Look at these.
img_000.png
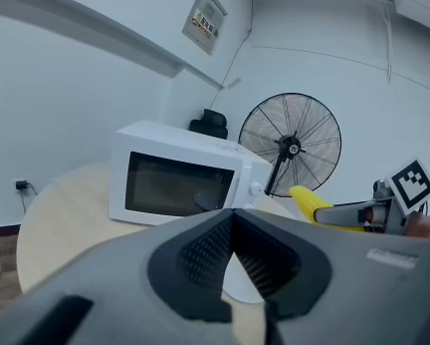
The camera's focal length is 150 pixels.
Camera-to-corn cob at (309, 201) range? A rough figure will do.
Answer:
The camera is 23 cm from the corn cob at (309, 201).
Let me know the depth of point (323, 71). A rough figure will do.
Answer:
Close to 110 cm.
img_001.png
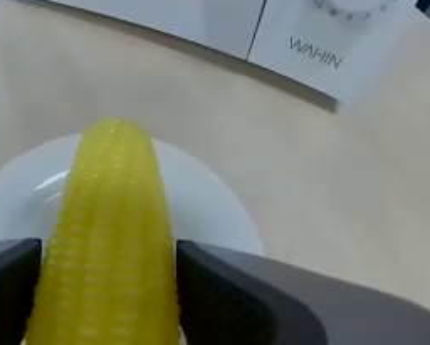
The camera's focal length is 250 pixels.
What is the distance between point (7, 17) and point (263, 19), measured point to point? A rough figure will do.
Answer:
I get 27 cm.
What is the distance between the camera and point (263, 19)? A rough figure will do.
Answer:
It's 15 cm away.
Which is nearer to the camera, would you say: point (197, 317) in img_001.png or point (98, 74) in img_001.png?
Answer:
The closer one is point (197, 317) in img_001.png.
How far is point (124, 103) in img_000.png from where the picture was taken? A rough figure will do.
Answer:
Its depth is about 100 cm.
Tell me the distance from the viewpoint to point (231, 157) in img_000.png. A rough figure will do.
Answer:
The depth is 40 cm.
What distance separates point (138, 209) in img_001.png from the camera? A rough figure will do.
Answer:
Roughly 10 cm.
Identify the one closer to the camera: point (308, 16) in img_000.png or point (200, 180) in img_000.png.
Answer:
Point (200, 180) in img_000.png, I think.
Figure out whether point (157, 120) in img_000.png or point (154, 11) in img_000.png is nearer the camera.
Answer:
Point (154, 11) in img_000.png, I think.
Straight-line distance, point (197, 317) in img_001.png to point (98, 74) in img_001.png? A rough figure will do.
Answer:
I'd say 17 cm.
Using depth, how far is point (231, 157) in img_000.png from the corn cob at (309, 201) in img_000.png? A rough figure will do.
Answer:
Somewhere around 22 cm.
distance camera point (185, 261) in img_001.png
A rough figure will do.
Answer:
Close to 9 cm.
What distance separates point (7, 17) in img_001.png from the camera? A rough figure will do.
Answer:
Roughly 18 cm from the viewpoint.
